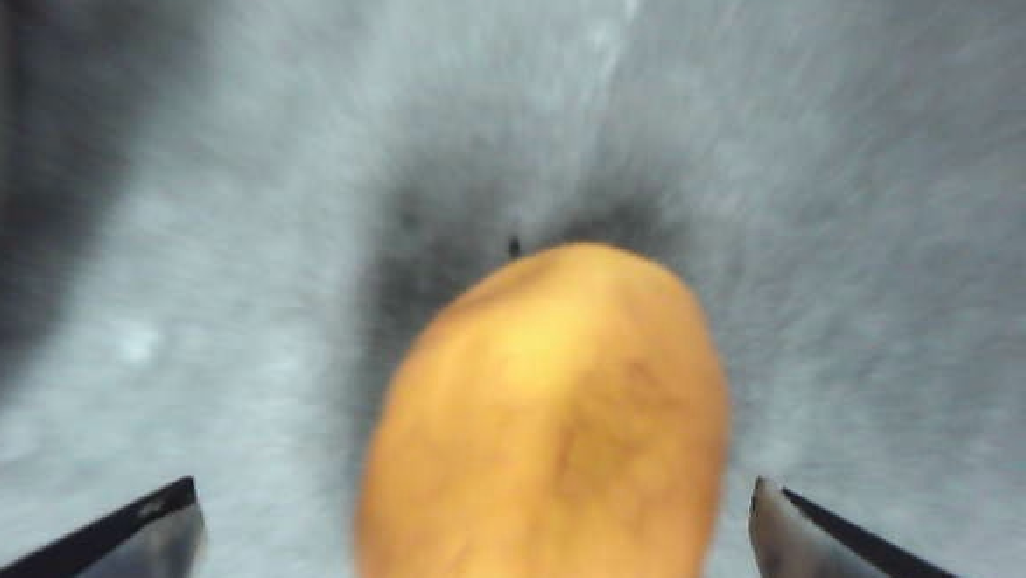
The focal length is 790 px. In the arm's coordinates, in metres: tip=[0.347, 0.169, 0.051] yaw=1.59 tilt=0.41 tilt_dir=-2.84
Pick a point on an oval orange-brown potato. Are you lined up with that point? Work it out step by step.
Oval orange-brown potato: pixel (548, 444)
Going straight down, the gripper lands at: (478, 498)
Gap right in the picture ~ 0.012 m
Gap up in the picture ~ 0.012 m
Picture right, in the arm's axes = (cos(yaw), sin(yaw)) = (cos(1.59), sin(1.59)) = (-0.019, 1.000)
Picture up, in the arm's axes = (-sin(yaw), cos(yaw)) = (-1.000, -0.019)
Move = gap right * picture right + gap up * picture up = 0.012 * (-0.019, 1.000) + 0.012 * (-1.000, -0.019) = (-0.012, 0.012) m
Goal = tip + move = (0.347, 0.169) + (-0.012, 0.012) = (0.335, 0.181) m
Distance to move = sqrt((-0.012)**2 + 0.012**2) = 0.017 m
Lined up (within 0.02 m)? 0.017 < 0.02, so yes
